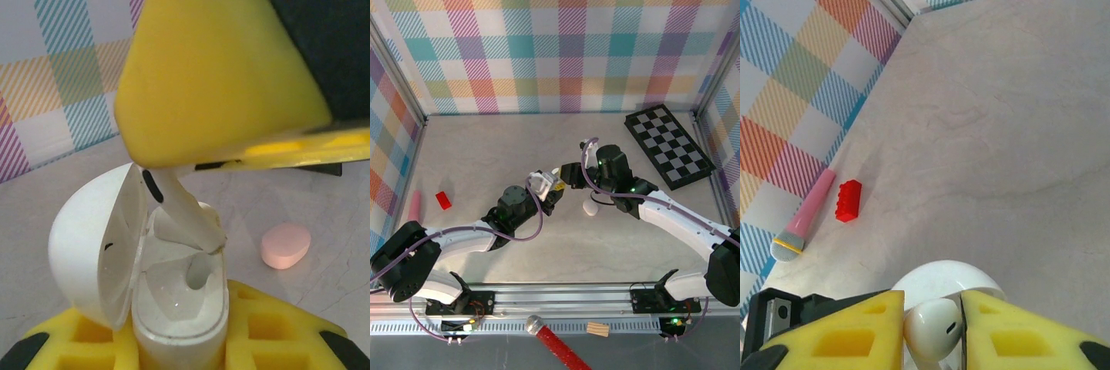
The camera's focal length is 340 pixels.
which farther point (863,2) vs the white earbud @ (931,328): point (863,2)
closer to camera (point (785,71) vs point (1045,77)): point (1045,77)
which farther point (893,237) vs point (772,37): point (772,37)
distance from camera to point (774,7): 603mm
